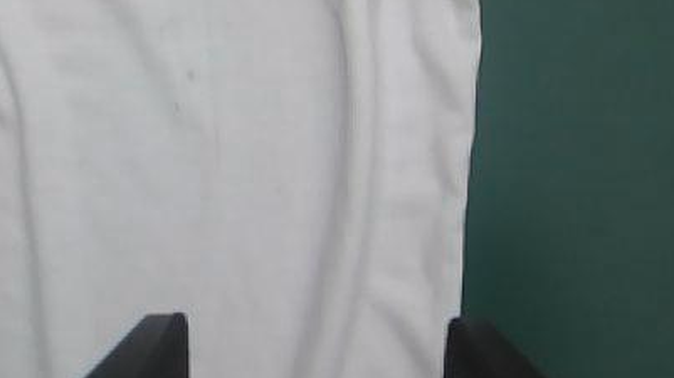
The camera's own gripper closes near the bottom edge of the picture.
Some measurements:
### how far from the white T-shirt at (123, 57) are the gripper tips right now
25.7 centimeters

